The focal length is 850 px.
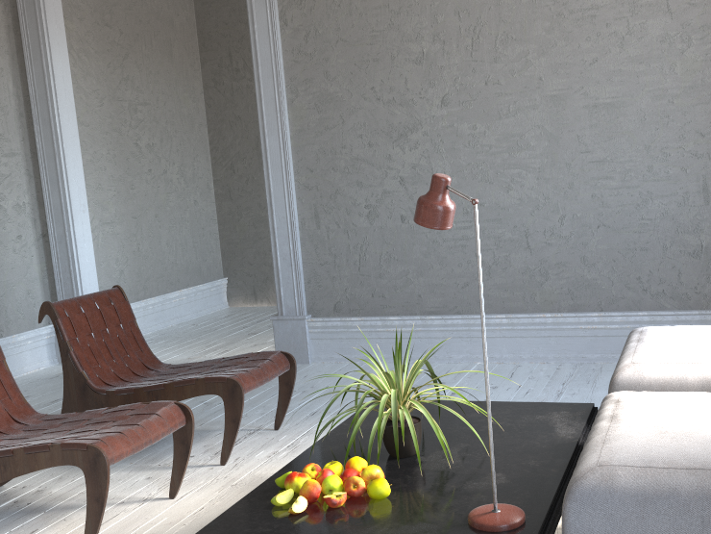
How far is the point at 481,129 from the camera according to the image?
4.83 m

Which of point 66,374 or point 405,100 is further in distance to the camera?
point 405,100

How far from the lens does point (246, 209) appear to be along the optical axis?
320 inches

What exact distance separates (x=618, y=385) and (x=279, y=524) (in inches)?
48.3

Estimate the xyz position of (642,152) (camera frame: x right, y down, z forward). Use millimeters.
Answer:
(1522, -606, 4525)

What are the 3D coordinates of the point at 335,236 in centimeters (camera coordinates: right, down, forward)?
(-12, -19, 525)

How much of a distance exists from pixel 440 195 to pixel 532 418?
1128 mm

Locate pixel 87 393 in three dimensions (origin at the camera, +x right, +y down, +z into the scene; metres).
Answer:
(-1.18, 0.56, 3.74)

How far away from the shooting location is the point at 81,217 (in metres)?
6.06

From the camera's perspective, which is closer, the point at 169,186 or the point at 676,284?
the point at 676,284

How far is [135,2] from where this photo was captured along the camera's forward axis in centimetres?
725

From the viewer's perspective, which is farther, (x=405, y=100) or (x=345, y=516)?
(x=405, y=100)

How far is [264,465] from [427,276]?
1928 mm

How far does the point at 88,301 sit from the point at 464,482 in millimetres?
2319

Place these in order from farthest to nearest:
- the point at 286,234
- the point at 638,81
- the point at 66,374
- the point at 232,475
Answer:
1. the point at 286,234
2. the point at 638,81
3. the point at 66,374
4. the point at 232,475

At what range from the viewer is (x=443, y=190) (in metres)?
2.01

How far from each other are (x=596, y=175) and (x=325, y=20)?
72.1 inches

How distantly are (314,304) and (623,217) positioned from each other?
1936mm

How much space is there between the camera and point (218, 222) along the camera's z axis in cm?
827

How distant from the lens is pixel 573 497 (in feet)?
5.96

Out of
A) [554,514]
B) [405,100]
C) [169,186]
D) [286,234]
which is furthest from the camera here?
[169,186]

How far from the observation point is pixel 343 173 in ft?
17.0

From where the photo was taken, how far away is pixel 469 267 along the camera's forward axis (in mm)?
4960
